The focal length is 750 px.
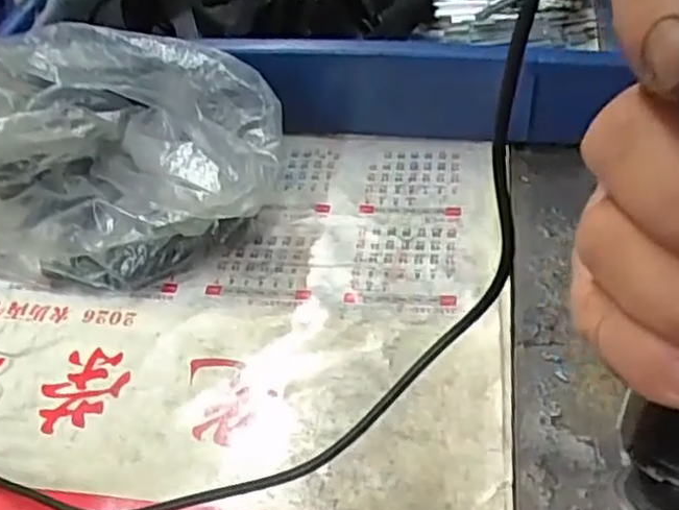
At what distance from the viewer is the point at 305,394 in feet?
1.256

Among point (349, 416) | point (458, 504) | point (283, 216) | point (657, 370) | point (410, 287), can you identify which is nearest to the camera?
point (657, 370)

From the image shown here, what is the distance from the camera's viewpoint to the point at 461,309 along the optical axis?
0.411m

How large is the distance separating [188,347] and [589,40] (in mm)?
376

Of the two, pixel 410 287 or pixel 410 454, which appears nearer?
pixel 410 454

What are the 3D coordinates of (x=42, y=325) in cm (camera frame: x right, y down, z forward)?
(-17.2, 4.1, 42.8)

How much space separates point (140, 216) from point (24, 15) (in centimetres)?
20.9

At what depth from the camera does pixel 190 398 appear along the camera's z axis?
387mm

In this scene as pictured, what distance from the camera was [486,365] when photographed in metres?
0.380

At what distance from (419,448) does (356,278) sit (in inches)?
4.43

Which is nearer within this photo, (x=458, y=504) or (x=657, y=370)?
(x=657, y=370)

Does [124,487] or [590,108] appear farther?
[590,108]

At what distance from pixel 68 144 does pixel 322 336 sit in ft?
0.655

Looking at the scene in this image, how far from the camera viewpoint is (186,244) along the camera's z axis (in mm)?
432

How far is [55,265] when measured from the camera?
1.438 feet

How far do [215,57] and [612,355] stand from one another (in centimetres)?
34.6

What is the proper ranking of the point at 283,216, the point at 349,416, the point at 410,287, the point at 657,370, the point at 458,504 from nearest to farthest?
the point at 657,370 → the point at 458,504 → the point at 349,416 → the point at 410,287 → the point at 283,216

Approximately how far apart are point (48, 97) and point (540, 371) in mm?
331

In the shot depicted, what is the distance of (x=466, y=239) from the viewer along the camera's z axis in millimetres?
443

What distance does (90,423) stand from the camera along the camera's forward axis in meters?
0.382

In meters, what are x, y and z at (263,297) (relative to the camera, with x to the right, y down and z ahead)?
(-0.044, 0.025, 0.429)

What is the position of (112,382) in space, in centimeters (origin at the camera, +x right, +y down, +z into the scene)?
(-12.2, 6.9, 39.8)

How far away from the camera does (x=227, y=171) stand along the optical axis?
0.425 meters
